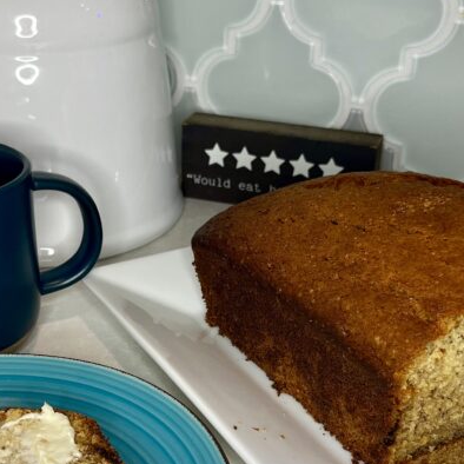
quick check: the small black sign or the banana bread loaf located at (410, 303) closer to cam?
The banana bread loaf, I think.
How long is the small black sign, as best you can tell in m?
I'd put the small black sign at 0.104 meters.
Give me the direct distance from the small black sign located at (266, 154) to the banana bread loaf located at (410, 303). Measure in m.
It's about 0.194 meters.
